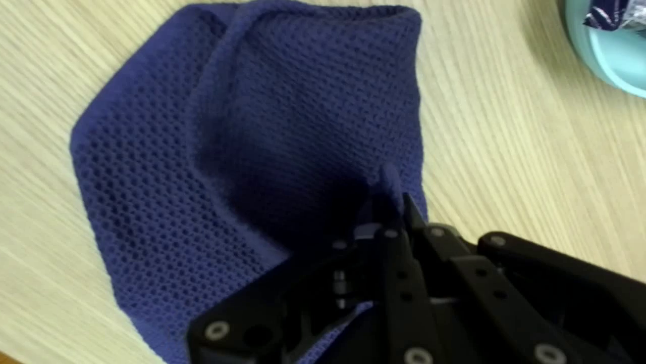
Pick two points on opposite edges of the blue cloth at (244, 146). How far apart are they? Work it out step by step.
Actual size ≈ 18.1 cm
Edges: (96, 241), (417, 37)
Apparent size = √((417 − 96)² + (241 − 37)²) = 380 px
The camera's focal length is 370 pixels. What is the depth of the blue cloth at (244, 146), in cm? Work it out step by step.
Depth = focal length × actual size ÷ apparent size = 370 × 18.1 ÷ 380 = 17.6 cm
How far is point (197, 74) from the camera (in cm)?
17.7
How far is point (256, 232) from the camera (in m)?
0.196
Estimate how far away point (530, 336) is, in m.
0.074
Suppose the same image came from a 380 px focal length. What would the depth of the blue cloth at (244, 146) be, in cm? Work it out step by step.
Depth = focal length × actual size ÷ apparent size = 380 × 18.1 ÷ 380 = 18.1 cm
